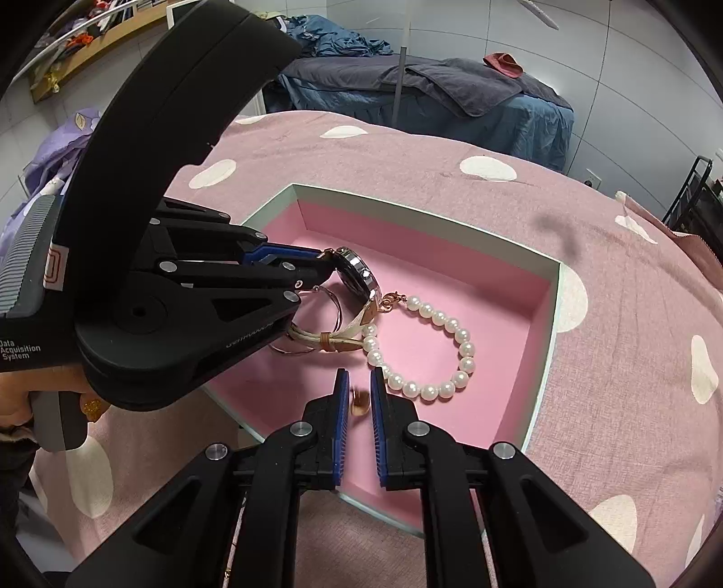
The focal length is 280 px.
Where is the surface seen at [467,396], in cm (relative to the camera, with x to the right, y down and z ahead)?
(5.9, 5.1, 14.0)

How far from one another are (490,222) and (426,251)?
0.087 metres

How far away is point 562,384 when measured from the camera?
132mm

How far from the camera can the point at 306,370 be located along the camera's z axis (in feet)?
0.527

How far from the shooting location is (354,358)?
6.38 inches

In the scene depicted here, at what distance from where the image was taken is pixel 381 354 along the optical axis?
158mm

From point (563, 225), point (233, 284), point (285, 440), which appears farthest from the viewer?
point (563, 225)

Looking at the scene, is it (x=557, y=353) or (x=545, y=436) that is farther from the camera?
(x=557, y=353)

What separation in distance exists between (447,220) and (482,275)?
0.043 m

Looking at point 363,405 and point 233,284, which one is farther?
point 363,405

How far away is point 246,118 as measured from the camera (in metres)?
0.376

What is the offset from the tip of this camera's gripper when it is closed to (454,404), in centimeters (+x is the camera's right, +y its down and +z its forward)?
(5.0, 1.8, 1.0)

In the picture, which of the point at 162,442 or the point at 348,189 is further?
the point at 348,189

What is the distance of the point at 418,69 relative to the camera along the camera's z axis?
0.557 meters

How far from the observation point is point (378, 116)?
31.18 inches

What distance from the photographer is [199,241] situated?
11.6 centimetres

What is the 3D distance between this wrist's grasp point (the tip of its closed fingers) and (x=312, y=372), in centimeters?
4.3

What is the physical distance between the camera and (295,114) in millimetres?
383

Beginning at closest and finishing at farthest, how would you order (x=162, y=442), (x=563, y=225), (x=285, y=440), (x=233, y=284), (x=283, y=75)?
(x=285, y=440)
(x=233, y=284)
(x=162, y=442)
(x=563, y=225)
(x=283, y=75)

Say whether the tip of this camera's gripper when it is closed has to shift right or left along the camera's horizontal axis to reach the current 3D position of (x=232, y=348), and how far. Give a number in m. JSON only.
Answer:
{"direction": "left", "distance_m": 0.042}

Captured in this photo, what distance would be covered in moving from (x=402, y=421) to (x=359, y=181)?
24.8 centimetres

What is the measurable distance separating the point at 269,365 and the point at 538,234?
23.9 cm

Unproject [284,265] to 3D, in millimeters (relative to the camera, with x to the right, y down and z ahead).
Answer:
(-38, -19, 133)

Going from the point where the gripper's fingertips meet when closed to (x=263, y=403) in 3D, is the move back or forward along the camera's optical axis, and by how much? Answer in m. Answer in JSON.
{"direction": "forward", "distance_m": 0.020}

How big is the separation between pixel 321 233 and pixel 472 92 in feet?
2.099

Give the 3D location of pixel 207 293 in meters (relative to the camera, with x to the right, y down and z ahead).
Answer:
(-0.049, -0.004, 0.080)

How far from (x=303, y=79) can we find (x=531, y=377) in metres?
1.565
